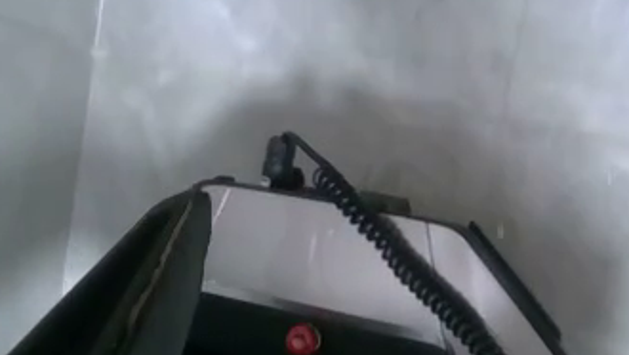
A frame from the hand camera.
1. Quick sanity check: the spot at pixel (328,306) more than 900 millimetres out from the camera?
No.
2. I'd like the distance from the camera to the spot at pixel (538,86).
711 millimetres.
3. How far from the camera would you say the spot at pixel (563,21) is?
705 millimetres.
4. Tell me the distance between the camera and the spot at pixel (525,73).
717 millimetres.
5. Under 2000 millimetres from the camera, the spot at pixel (35,161)?
Yes.
6. Can you tell how far the spot at pixel (586,125) is from the camera?
688 millimetres.
7. Please report the distance between the lens and the spot at pixel (450,105).
746 millimetres.
8. What's the spatial distance between the spot at pixel (525,73) and the spot at pixel (328,306)?
383 millimetres.
